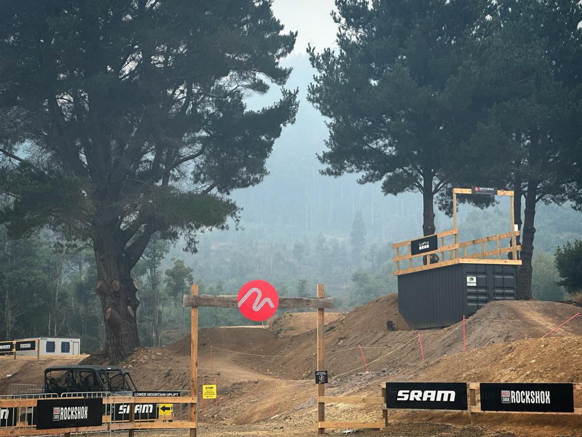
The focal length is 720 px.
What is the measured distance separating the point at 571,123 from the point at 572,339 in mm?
24292

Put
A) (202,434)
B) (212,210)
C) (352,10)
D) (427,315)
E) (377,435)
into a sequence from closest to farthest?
(377,435) < (202,434) < (427,315) < (212,210) < (352,10)

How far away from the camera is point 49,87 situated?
4091cm

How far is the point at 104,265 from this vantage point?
143 ft

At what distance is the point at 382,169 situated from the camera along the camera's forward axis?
47062 mm

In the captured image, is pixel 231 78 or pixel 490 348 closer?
pixel 490 348

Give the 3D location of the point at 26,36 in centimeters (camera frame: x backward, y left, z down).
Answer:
(-4234, 1551, -1068)

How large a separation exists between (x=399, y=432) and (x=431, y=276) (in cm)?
1597

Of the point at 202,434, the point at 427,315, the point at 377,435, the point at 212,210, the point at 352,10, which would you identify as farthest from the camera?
the point at 352,10

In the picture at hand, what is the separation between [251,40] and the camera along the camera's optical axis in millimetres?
44406

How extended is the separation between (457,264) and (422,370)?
25.3 ft

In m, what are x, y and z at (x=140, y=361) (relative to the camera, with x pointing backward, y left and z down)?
(-41.72, 8.68, 8.22)

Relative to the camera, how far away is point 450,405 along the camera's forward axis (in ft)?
58.9

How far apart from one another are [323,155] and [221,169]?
23.0 feet

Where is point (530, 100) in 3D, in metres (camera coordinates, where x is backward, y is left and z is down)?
(-43.53, -14.43, -7.07)

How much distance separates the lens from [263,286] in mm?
19719

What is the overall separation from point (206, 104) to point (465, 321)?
82.9ft

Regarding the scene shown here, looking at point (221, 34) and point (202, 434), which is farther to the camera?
point (221, 34)

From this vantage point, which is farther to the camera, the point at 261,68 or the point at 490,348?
the point at 261,68

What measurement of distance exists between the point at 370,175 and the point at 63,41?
823 inches

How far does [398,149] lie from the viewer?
148ft

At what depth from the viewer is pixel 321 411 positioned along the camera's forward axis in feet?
65.4

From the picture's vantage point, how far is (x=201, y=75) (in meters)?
44.8
